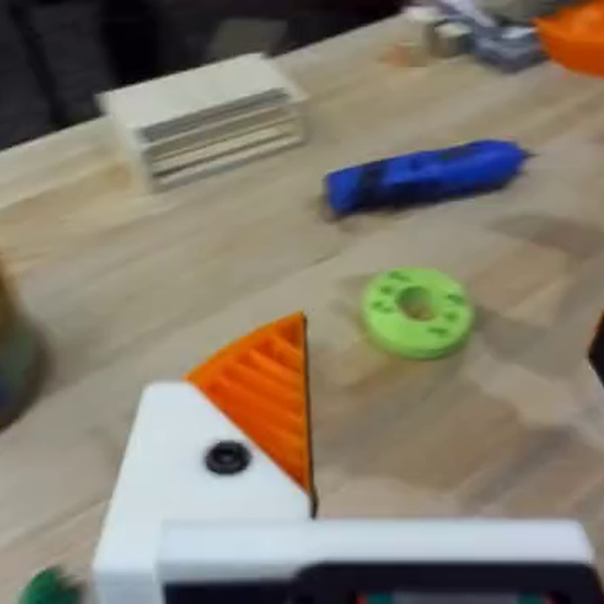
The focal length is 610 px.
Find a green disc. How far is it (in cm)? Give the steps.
Location: (416, 302)
Endpoints: (363, 313), (472, 313)
Apparent size = 472 − 363 = 109 px
Real size ≈ 8.9 cm
Distance from the camera = focal length × real size / apparent size = 610 × 8.9 / 109 = 49.8 cm
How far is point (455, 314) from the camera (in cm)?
50.0
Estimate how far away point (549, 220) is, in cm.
60.1
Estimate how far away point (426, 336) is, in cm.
48.6
